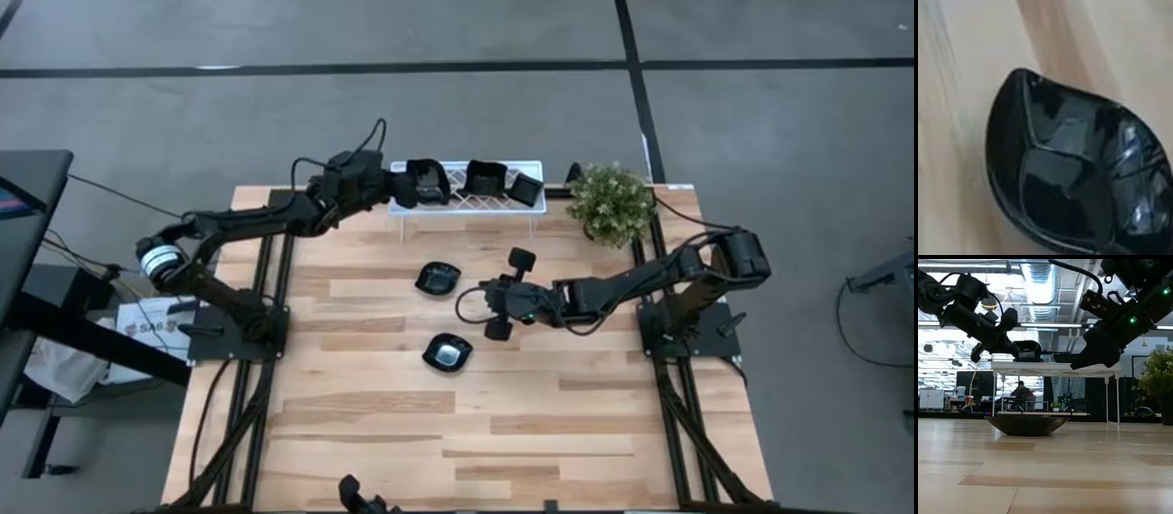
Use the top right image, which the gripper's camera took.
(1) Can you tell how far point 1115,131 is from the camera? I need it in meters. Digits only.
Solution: 0.258
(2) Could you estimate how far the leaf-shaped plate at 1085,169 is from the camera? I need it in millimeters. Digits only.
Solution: 246
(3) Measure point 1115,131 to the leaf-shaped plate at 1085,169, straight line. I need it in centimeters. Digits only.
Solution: 2.4
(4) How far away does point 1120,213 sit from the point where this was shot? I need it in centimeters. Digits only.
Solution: 23.4
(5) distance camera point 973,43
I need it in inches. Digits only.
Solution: 12.0
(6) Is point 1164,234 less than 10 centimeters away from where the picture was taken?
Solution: nope
